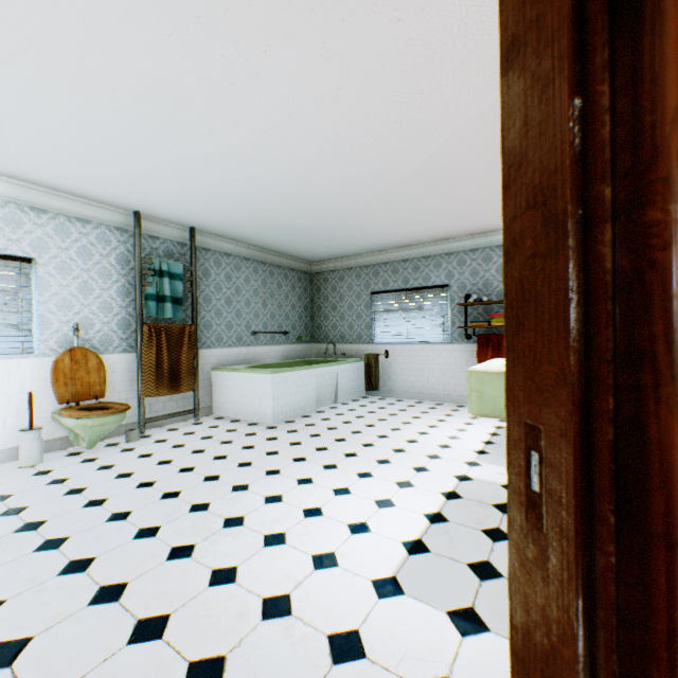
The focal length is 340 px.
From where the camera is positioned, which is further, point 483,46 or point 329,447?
point 329,447

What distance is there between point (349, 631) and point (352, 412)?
14.7 ft

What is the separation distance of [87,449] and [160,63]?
4.24m

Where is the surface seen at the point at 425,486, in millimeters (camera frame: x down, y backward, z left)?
(1310, -3006, -766)

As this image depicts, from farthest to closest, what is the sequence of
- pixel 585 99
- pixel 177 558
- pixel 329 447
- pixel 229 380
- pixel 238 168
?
pixel 229 380 → pixel 329 447 → pixel 238 168 → pixel 177 558 → pixel 585 99

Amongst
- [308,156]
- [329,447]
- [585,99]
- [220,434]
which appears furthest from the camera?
[220,434]

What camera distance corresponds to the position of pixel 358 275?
7.83 meters

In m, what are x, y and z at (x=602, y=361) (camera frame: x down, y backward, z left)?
(0.03, -0.51, -0.40)

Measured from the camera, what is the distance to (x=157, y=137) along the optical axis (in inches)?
122

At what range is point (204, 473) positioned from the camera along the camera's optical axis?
3412 millimetres

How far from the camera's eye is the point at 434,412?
19.3 feet

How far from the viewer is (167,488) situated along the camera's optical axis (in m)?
3.06

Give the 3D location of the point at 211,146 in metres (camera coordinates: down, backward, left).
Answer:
(-1.86, -3.28, 1.23)

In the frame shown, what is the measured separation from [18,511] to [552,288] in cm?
390

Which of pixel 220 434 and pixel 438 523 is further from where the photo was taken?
pixel 220 434

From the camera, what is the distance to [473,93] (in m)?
2.62

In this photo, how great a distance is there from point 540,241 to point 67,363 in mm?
5202

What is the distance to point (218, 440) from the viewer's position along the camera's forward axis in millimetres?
4520

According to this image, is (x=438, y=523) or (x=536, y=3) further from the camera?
(x=438, y=523)

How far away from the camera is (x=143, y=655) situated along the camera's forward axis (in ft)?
4.75

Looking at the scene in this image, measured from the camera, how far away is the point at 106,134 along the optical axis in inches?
120

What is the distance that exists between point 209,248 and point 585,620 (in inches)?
255

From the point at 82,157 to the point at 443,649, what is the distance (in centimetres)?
480
